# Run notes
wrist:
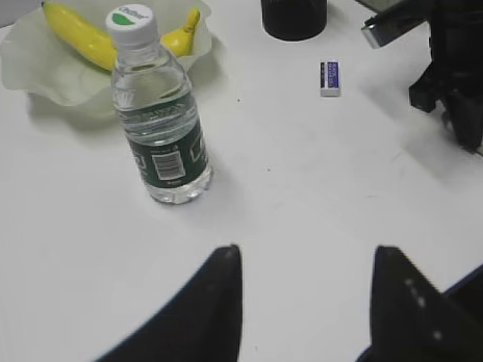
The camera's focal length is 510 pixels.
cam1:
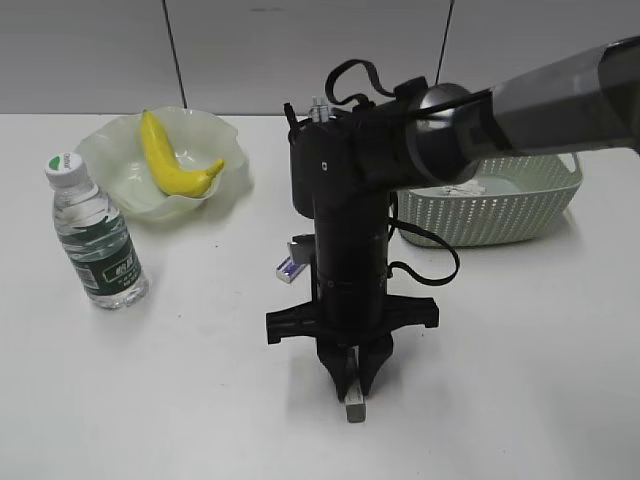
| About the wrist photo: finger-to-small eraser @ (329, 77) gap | 0.433 m. |
